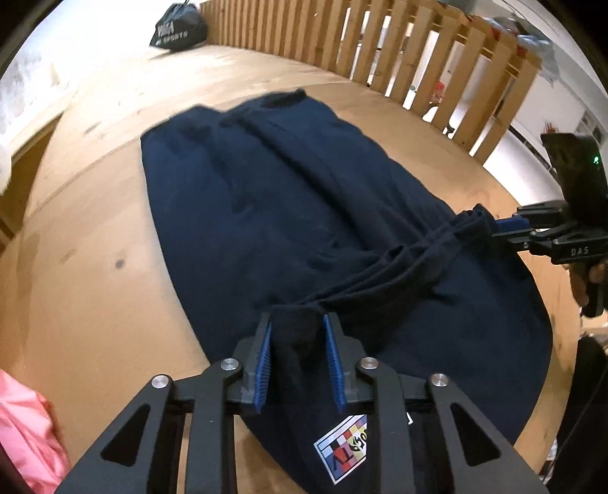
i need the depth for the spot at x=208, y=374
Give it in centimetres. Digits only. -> 6.5
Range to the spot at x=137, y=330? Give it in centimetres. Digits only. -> 12.0
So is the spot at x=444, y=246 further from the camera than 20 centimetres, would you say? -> No
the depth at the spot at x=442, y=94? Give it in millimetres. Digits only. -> 302
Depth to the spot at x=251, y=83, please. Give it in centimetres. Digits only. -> 33.4
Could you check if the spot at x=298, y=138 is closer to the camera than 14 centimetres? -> No
